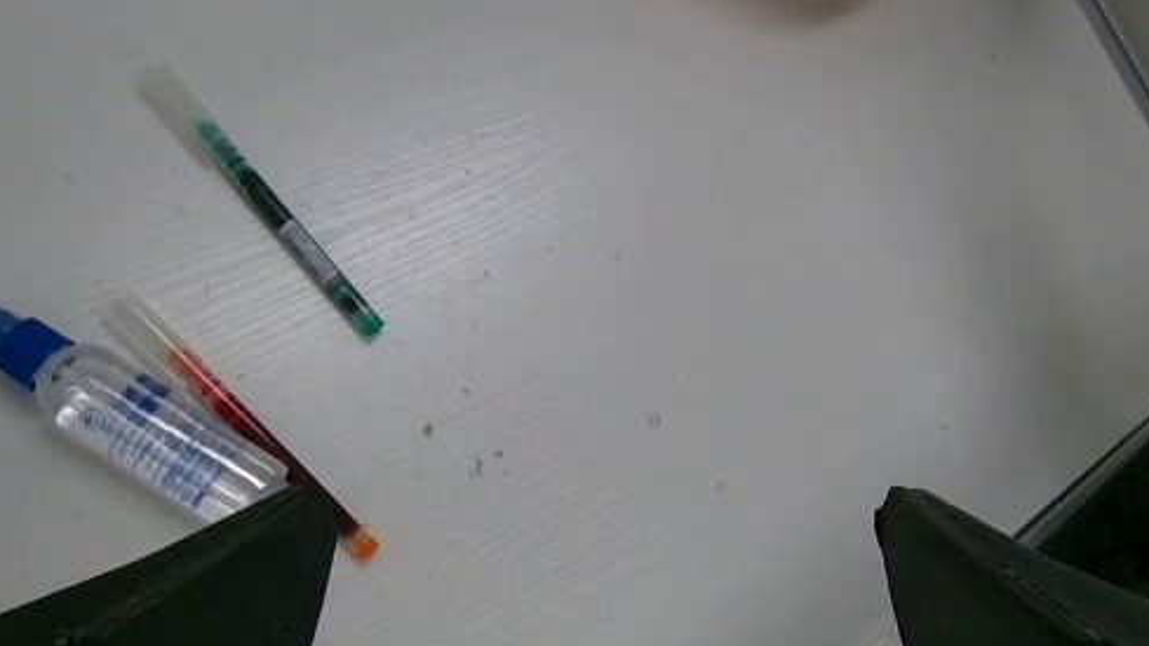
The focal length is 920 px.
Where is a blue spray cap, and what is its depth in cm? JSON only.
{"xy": [19, 344], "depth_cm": 32.3}
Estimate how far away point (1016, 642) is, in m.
0.10
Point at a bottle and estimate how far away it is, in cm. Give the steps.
Pixel: (146, 428)
Edges: (83, 448), (132, 368)
Span in pixels = √((132 − 83)² + (448 − 368)²) = 94 px
Real span ≈ 3.3 cm
Depth = focal length × real span / span in pixels = 920 × 3.3 / 94 = 32.3 cm
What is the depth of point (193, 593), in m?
0.10
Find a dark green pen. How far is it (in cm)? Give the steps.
Pixel: (182, 111)
Edges: (149, 74), (377, 334)
Span in pixels = √((377 − 149)² + (334 − 74)²) = 346 px
Real span ≈ 14.3 cm
Depth = focal length × real span / span in pixels = 920 × 14.3 / 346 = 38.0 cm
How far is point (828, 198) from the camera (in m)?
0.52
